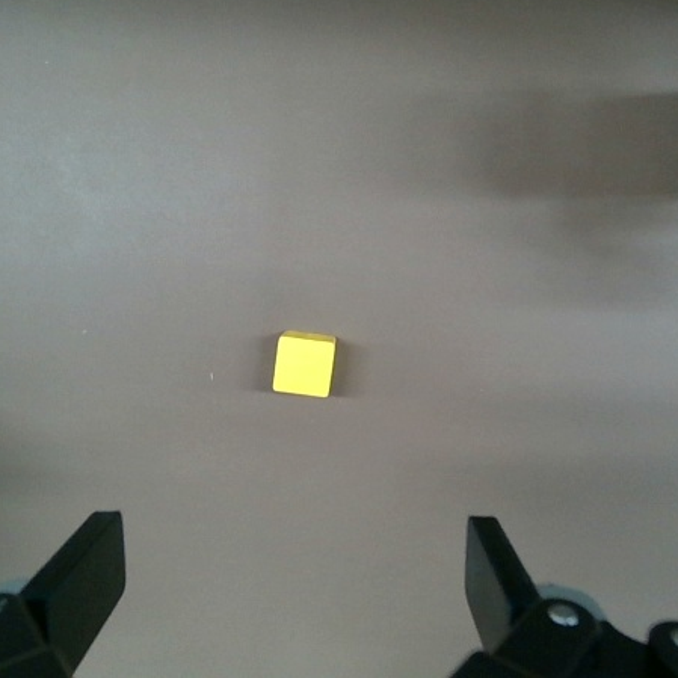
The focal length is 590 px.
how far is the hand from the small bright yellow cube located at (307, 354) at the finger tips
around 35.3 cm
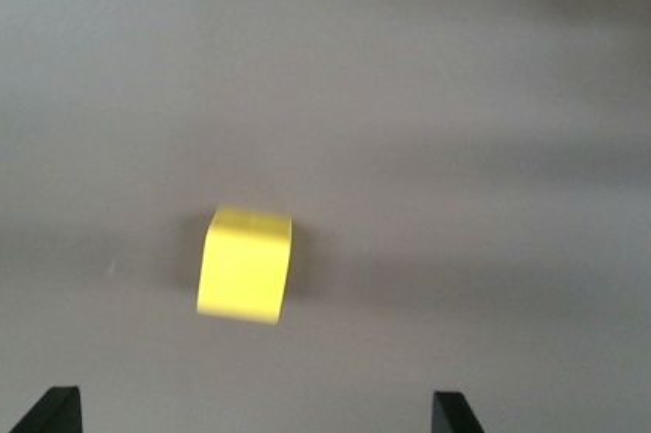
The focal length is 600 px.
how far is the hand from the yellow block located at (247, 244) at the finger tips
around 18.8 cm
